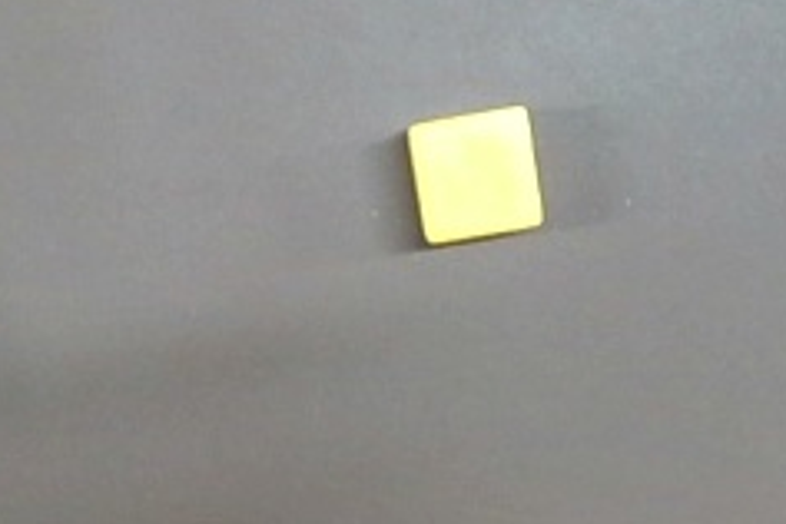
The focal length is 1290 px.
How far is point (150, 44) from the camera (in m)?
0.56
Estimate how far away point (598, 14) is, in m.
0.56
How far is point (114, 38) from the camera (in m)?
0.56
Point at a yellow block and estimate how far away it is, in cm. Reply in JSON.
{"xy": [472, 164], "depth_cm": 52.8}
